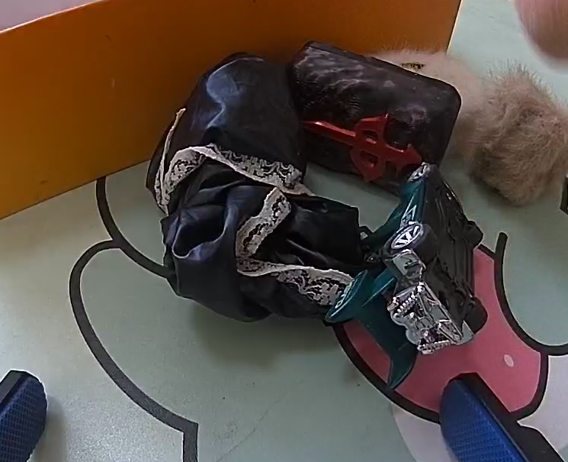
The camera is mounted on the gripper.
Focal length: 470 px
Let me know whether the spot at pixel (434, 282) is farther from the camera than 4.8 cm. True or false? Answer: true
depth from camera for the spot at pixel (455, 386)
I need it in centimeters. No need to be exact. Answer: 11 cm
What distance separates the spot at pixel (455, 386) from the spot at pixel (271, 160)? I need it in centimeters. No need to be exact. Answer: 8 cm
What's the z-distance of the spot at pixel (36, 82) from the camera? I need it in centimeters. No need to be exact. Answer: 13 cm
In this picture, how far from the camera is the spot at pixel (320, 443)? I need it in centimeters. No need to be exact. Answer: 12 cm
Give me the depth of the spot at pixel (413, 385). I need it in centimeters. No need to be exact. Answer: 13 cm
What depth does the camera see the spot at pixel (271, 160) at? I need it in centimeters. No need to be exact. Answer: 12 cm
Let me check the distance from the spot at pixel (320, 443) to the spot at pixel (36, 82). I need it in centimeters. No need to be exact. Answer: 14 cm
